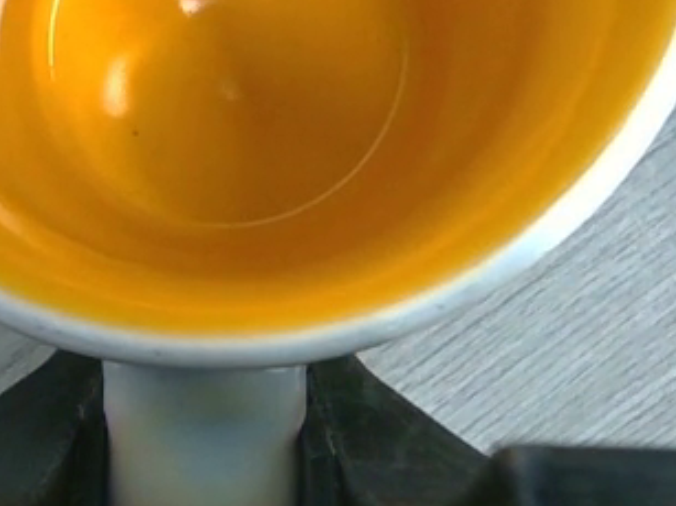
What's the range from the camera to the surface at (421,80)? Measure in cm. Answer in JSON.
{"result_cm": 13.8}
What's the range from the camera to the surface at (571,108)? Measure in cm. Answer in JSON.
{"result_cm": 9.1}
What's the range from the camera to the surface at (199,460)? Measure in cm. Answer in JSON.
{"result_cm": 9.4}
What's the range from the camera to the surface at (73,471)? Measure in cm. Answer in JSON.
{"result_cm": 8.3}
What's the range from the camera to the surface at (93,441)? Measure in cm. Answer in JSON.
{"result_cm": 9.1}
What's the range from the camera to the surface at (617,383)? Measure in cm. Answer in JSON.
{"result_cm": 21.2}
